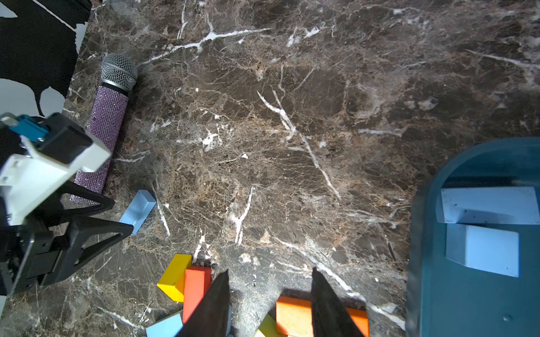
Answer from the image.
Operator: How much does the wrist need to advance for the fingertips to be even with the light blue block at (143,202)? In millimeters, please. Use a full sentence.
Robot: Along the gripper's pointing direction, the light blue block at (143,202) lies ahead of the fingertips by 168 mm.
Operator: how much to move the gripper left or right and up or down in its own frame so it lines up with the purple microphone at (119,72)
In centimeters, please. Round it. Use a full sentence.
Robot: The in-plane displacement from the gripper axis to the purple microphone at (119,72) amounts to 24 cm to the left and 9 cm up.
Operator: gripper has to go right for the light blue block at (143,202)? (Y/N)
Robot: N.
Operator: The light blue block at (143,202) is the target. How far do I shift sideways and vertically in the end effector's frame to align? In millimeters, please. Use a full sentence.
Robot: The in-plane displacement from the gripper axis to the light blue block at (143,202) amounts to 186 mm to the left and 74 mm down.
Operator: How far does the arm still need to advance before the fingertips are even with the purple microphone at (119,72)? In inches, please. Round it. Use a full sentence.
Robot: Measured along the approach axis, the fingertips are short of the purple microphone at (119,72) by 11 in.
